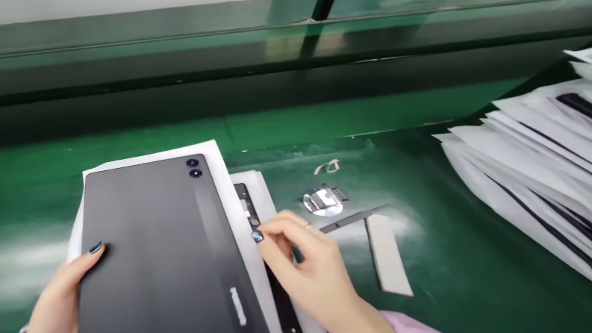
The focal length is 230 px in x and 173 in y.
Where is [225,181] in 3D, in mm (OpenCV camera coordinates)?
(-88, 28, 298)

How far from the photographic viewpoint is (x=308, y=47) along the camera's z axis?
941 mm

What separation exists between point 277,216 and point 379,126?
1.214 ft

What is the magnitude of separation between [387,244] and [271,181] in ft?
0.578

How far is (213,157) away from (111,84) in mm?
443

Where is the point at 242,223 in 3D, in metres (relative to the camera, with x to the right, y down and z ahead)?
(-0.062, 0.085, 0.285)

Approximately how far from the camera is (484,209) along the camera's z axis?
1.645 ft

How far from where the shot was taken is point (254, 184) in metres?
0.391

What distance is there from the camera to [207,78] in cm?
53.7

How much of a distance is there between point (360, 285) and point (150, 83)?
629 millimetres

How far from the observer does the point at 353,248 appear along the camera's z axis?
40.3 cm

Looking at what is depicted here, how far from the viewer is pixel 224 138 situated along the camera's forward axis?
0.441 metres

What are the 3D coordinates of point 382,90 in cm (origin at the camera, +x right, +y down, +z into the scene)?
(28.0, -34.1, 86.9)

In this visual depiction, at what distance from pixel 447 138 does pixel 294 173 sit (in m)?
0.287

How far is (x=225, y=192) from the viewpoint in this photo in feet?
0.950

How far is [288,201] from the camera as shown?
40.8 cm

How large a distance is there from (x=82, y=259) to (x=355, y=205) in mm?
365

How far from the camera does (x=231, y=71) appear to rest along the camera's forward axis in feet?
1.809
